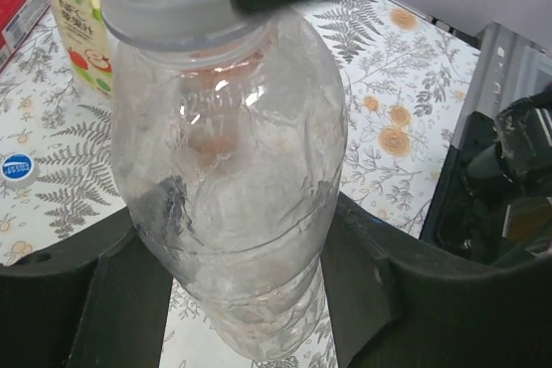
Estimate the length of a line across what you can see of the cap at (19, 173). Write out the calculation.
Physical size ≈ 3.2 cm
Edges: (19, 154), (19, 188)
Apparent size = 188 - 154 = 34 px
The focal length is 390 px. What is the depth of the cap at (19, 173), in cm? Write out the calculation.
Distance from the camera = focal length · physical size / apparent size = 390 · 3.2 / 34 = 36.7 cm
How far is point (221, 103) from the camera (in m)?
0.069
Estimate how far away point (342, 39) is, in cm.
53.2
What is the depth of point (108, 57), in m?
0.323
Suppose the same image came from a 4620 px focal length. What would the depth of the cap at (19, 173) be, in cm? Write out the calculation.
Distance from the camera = focal length · physical size / apparent size = 4620 · 3.2 / 34 = 434.8 cm
